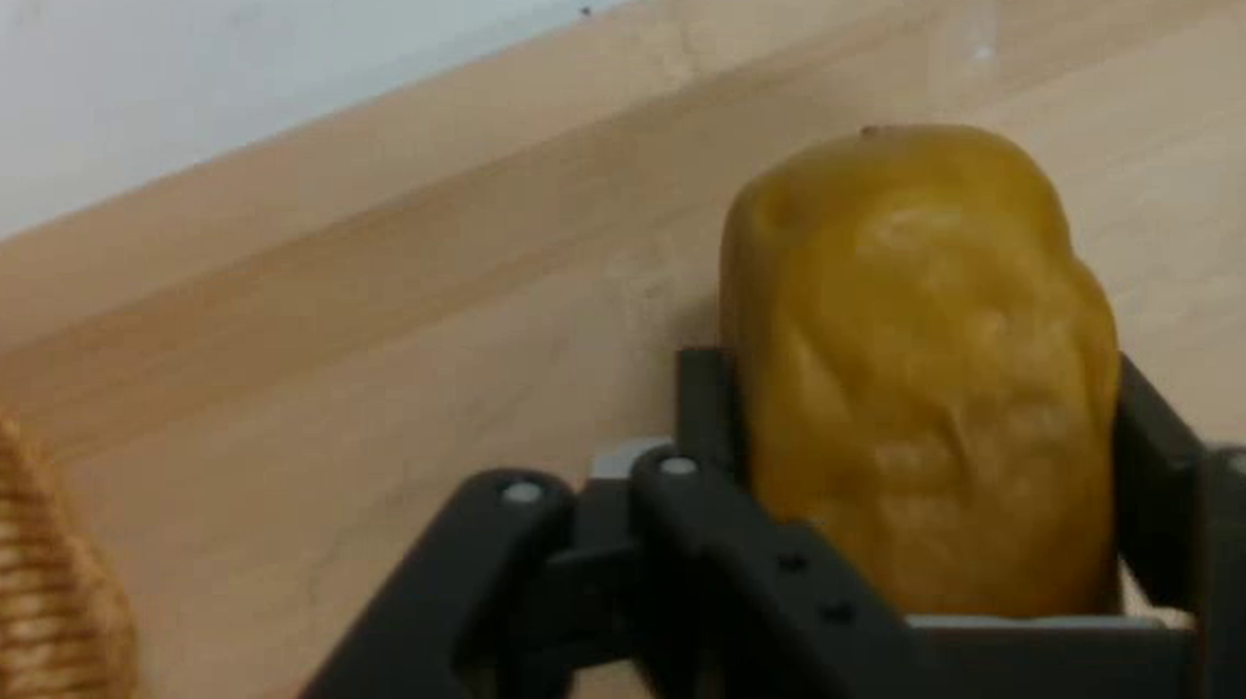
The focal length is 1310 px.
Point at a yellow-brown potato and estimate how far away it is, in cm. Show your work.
Position in the image: (922, 360)
Edge pixels: (739, 372), (1118, 372)
Span in pixels = 1118 - 739 = 379 px
Physical span ~ 4.4 cm
Depth = focal length * physical span / span in pixels = 1310 * 4.4 / 379 = 15.2 cm
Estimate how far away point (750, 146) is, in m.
0.25
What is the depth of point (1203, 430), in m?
0.23
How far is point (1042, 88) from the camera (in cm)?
24.9
